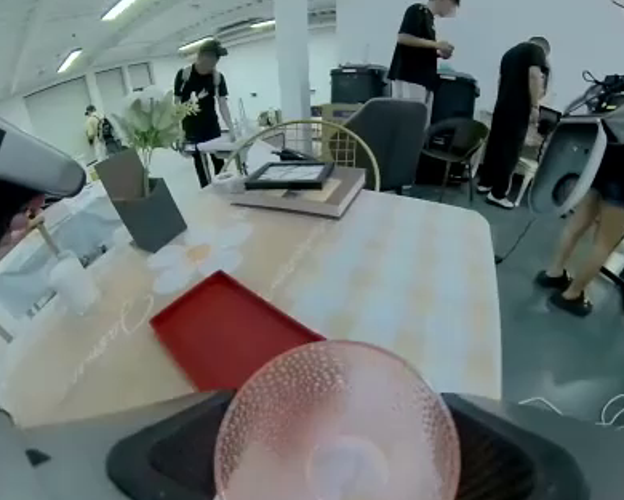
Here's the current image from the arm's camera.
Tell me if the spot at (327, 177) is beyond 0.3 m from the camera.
Yes.
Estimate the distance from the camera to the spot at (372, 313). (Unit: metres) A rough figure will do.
0.24
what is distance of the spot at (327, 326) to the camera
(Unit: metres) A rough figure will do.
0.23
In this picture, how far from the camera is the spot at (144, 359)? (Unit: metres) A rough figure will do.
0.22
